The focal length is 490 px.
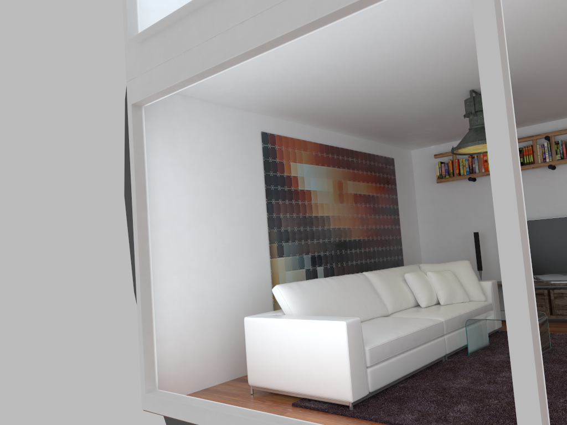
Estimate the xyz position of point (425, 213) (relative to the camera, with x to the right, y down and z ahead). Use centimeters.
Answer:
(213, 1, 738)

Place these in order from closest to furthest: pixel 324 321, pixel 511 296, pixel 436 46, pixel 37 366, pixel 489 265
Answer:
pixel 511 296 → pixel 324 321 → pixel 436 46 → pixel 37 366 → pixel 489 265

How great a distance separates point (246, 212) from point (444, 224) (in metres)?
3.69

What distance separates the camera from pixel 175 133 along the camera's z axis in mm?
4159

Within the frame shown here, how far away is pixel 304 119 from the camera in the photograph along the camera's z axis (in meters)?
5.34

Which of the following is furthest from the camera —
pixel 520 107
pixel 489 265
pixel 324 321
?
pixel 489 265

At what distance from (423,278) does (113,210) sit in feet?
11.4

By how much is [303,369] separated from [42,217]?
2994mm

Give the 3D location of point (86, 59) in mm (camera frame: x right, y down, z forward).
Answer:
(-2074, -1609, 5160)

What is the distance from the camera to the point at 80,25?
16.5 feet

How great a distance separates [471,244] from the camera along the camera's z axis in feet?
22.7

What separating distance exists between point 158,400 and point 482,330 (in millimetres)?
3145

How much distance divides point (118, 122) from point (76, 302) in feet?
6.67

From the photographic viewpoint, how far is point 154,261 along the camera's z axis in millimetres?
3866

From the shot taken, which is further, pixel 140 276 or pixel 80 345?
pixel 80 345

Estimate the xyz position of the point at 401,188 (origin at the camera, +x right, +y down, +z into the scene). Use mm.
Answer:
(1716, -351, 7160)

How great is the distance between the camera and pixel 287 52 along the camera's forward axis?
3.52 metres

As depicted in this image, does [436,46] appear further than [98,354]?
No

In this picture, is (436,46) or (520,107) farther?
(520,107)

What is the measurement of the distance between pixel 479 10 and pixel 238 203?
3.01 meters

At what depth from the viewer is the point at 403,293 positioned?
505cm

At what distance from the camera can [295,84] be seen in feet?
13.8

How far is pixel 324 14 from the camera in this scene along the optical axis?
2479 millimetres
